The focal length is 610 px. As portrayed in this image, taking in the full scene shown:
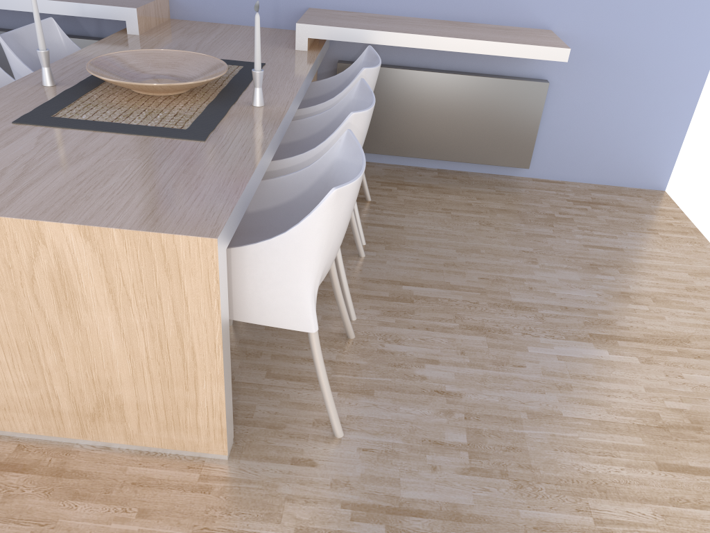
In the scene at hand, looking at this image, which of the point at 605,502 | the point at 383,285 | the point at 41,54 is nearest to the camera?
the point at 605,502

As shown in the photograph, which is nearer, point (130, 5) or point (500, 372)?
point (500, 372)

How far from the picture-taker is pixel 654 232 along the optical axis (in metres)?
3.19

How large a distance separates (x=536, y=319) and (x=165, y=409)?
1474mm

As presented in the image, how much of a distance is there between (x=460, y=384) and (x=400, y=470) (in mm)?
438

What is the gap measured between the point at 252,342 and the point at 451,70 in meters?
2.04

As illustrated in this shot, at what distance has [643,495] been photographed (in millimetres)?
1744

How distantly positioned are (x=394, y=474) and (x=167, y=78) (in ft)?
5.45

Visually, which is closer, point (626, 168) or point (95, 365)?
point (95, 365)

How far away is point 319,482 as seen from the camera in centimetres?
170

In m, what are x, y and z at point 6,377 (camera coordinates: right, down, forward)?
(-0.93, 0.29, 1.63)

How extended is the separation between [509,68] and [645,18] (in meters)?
0.72

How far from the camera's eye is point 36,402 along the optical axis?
66.0 inches

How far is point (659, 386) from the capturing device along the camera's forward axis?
2153 mm

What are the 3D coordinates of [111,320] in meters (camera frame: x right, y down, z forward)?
(-0.60, 0.13, 1.51)

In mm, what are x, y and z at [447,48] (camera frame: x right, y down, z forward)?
(439, -1031, 2917)

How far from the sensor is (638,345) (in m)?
2.35

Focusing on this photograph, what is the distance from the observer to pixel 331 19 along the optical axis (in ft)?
10.1

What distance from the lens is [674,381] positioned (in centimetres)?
218

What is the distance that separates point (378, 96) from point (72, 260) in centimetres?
236

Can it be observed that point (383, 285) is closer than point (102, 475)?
No

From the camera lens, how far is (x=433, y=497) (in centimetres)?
169

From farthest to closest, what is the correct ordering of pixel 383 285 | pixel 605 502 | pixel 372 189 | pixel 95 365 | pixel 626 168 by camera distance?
pixel 626 168 → pixel 372 189 → pixel 383 285 → pixel 605 502 → pixel 95 365
